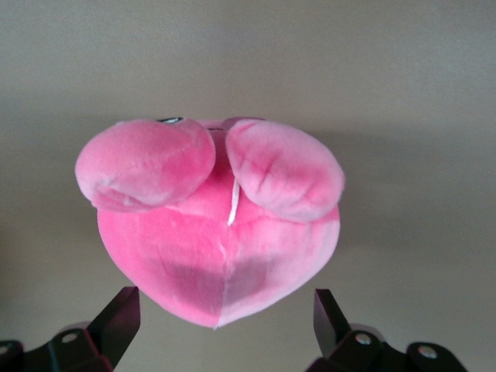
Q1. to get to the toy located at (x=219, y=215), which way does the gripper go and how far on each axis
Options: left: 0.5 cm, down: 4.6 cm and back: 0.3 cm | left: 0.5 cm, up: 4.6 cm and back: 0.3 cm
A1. left: 0.5 cm, up: 4.6 cm and back: 0.3 cm

